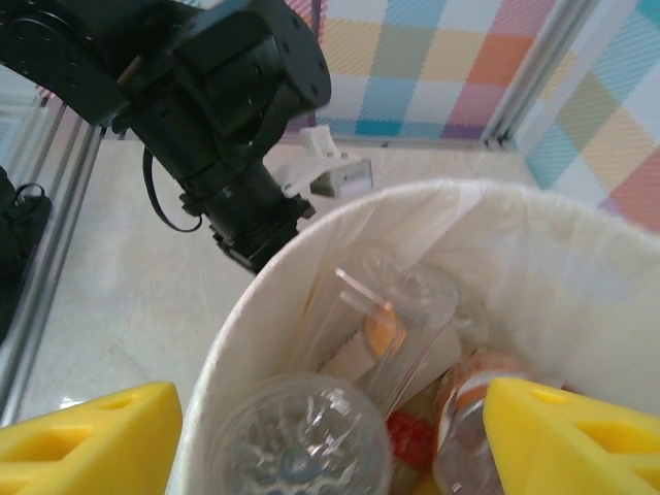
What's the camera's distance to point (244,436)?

Looks like 5.8in.

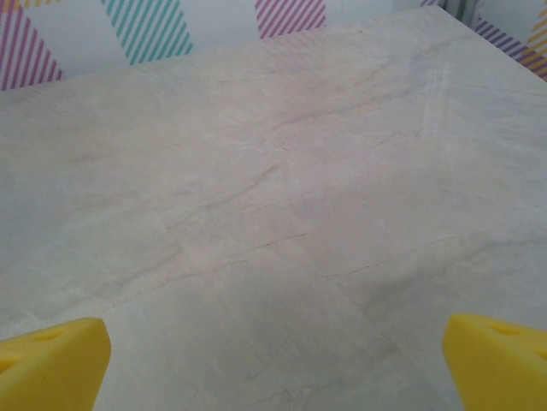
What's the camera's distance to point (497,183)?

Looks like 8.6in.

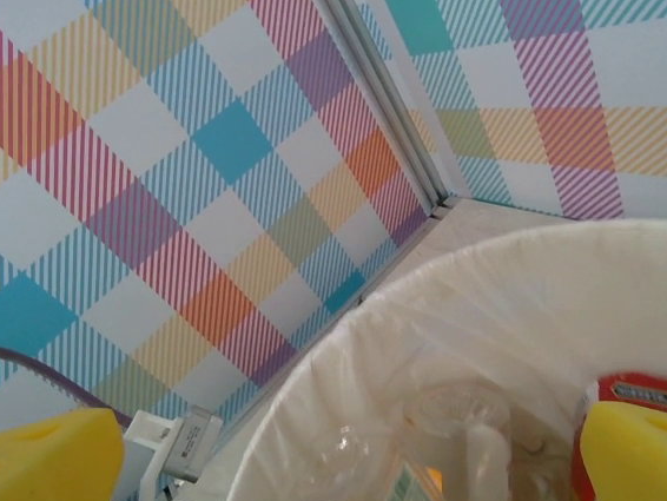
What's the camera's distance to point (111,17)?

Looks like 21.4in.

